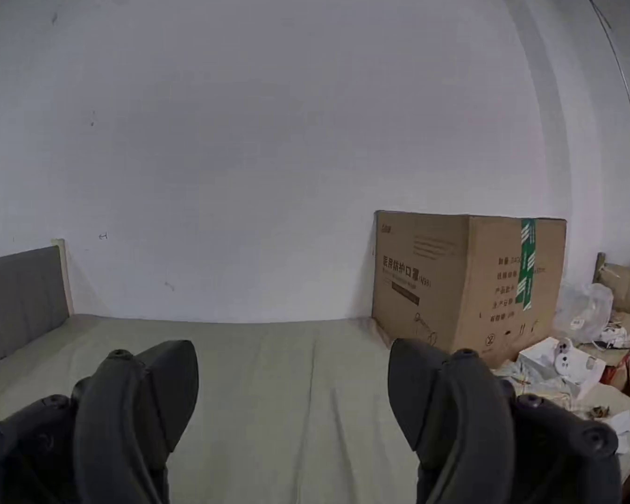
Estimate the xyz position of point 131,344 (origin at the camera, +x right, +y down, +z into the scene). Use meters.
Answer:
(-0.683, 0.370, 0.808)

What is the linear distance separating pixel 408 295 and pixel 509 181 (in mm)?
1047

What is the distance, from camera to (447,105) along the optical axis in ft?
3.71

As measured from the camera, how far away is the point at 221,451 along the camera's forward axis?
0.44m

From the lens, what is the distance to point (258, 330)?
106.1cm

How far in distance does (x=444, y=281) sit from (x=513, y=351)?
38.8cm

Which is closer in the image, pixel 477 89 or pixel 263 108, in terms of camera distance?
pixel 263 108

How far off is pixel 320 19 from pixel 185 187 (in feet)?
3.42

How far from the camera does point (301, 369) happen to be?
2.616 feet

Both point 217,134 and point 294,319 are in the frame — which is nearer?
point 217,134

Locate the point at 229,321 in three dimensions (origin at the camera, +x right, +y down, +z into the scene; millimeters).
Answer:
(-379, 316, 1130)

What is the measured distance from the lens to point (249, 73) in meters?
0.96

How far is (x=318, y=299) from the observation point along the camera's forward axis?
118.9 centimetres

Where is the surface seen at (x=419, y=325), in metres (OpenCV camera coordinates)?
(0.348, 0.246, 0.827)

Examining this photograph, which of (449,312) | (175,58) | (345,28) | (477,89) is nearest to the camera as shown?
(449,312)

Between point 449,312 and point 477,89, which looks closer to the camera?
point 449,312

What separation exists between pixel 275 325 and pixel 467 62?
5.741 feet

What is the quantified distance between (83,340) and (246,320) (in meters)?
0.72

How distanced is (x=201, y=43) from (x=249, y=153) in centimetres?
62.2

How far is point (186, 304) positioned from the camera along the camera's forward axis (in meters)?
1.08

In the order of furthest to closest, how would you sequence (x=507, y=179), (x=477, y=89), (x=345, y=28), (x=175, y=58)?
(x=507, y=179) > (x=477, y=89) > (x=345, y=28) > (x=175, y=58)

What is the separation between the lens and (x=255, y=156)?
3.393 ft

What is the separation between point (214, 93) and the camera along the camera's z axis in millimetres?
953
